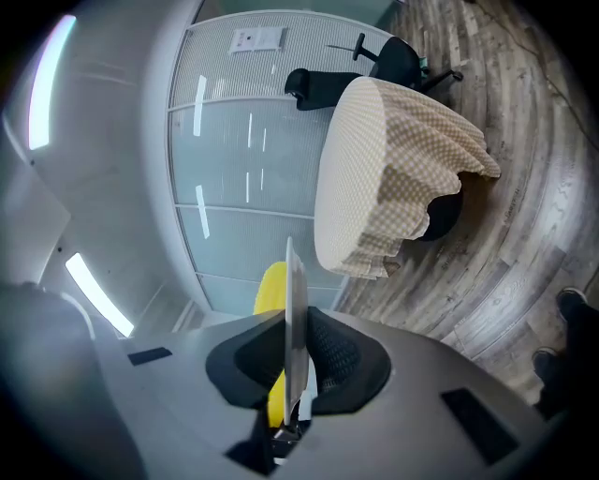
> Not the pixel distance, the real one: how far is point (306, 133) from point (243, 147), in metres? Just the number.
0.569
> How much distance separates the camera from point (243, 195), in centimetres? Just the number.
132.4
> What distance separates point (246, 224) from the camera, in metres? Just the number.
1.481
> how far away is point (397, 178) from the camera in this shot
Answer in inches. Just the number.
11.1
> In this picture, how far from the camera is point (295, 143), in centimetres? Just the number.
110.0
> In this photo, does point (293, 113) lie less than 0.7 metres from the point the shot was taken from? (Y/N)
N.
